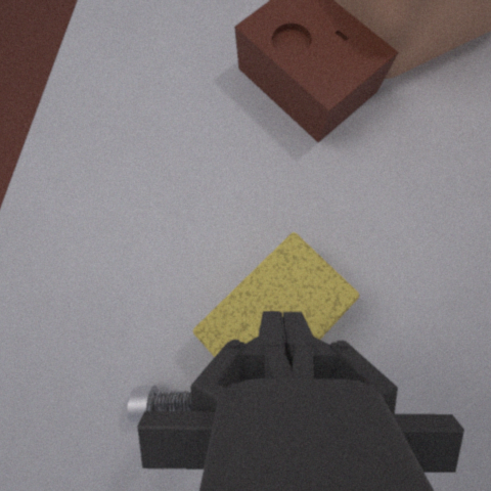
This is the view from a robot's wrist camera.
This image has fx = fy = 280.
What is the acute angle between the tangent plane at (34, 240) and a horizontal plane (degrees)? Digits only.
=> 0
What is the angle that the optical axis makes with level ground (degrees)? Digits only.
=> 77
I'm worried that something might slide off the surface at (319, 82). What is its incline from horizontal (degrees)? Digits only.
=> 0
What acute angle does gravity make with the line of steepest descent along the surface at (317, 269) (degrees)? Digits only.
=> 90
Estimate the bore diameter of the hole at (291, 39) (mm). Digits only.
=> 34
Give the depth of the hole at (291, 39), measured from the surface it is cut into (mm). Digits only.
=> 6
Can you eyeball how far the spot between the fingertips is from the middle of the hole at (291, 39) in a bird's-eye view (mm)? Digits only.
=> 230
